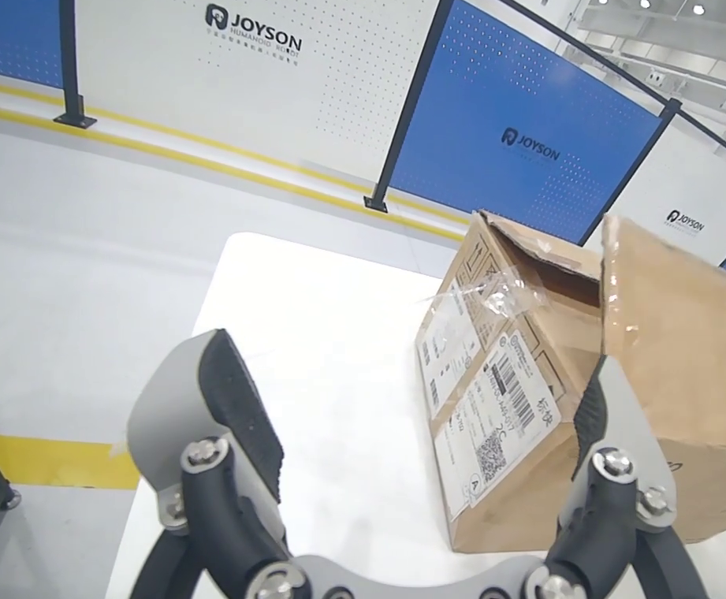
<question>If I'm looking through this camera, how far away is the spot at pixel [299, 459] in centimeters?</question>
<answer>27.9</answer>
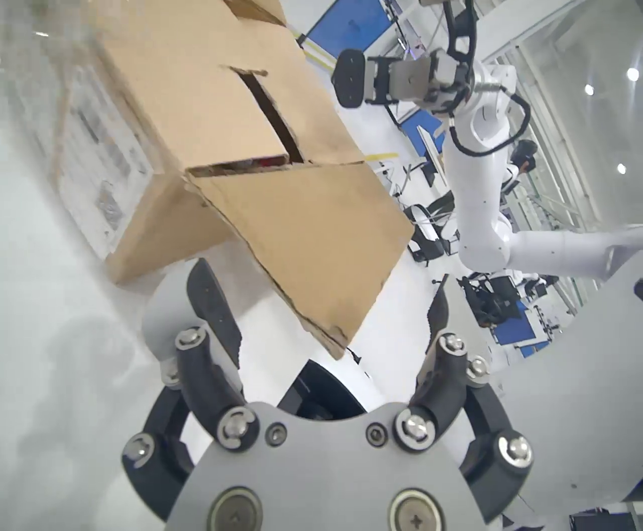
<question>If I'm looking through this camera, how far away is the grey plate at pixel [322, 468] in centimeters?</question>
<answer>5.4</answer>
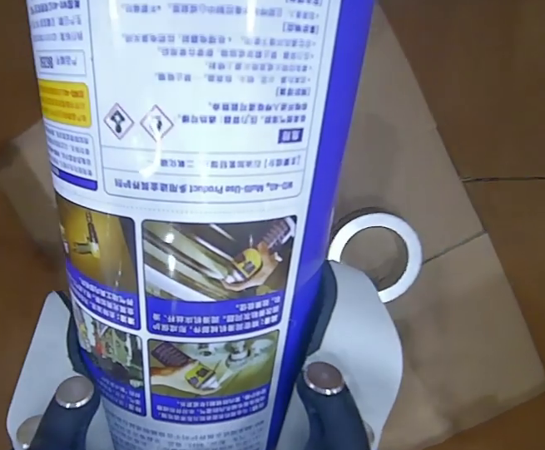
<question>If I'm looking through this camera, how far away is the spray can at pixel [203, 38] in centimeters?</question>
<answer>5.9</answer>
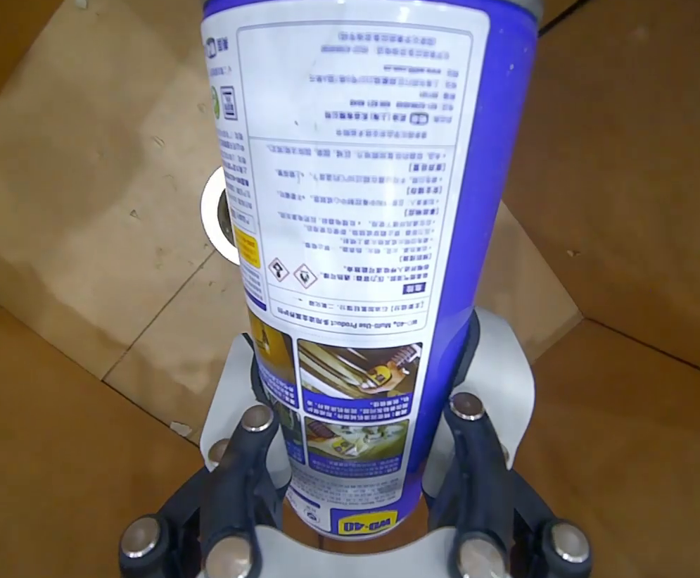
<question>If I'm looking through this camera, how far away is the spray can at pixel [365, 154] in centimeters?</question>
<answer>5.4</answer>
